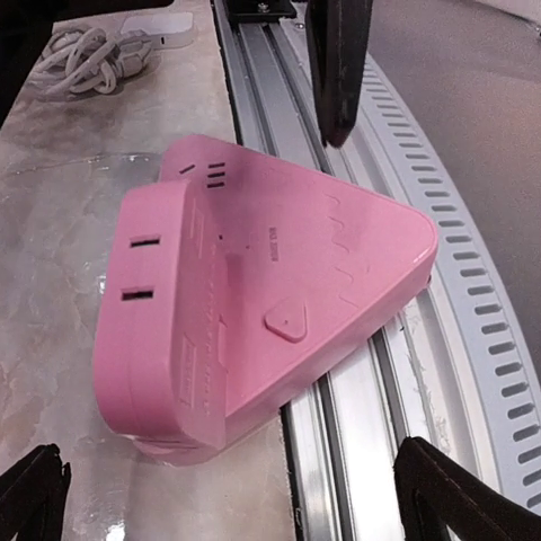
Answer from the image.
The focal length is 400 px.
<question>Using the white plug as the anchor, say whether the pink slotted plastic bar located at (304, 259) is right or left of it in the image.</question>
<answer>right</answer>
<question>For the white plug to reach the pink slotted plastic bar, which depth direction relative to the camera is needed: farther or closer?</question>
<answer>closer</answer>
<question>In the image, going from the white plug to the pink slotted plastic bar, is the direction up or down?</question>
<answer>down</answer>
